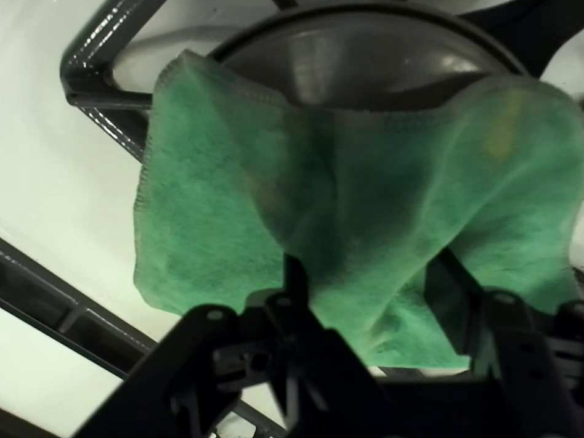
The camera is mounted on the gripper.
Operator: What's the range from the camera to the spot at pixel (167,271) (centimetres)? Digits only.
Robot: 16.5
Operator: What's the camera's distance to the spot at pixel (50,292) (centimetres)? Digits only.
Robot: 36.4
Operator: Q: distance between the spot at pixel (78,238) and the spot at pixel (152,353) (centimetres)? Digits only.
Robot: 26.6
